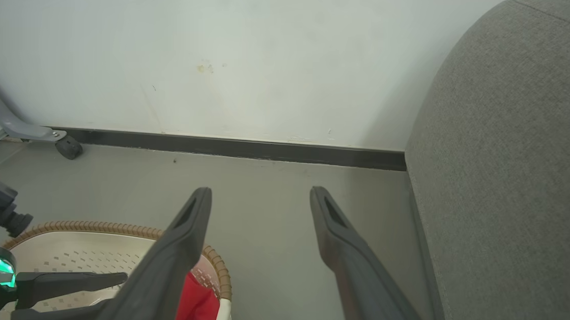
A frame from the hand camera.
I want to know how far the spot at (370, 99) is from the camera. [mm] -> approx. 457 millimeters
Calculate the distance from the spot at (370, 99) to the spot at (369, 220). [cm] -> approx. 21 centimeters
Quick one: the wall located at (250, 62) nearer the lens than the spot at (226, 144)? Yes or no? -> yes
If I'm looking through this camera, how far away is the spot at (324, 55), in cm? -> approx. 43 centimeters
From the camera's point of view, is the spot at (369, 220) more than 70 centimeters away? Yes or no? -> no
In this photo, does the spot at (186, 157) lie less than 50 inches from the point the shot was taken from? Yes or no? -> yes
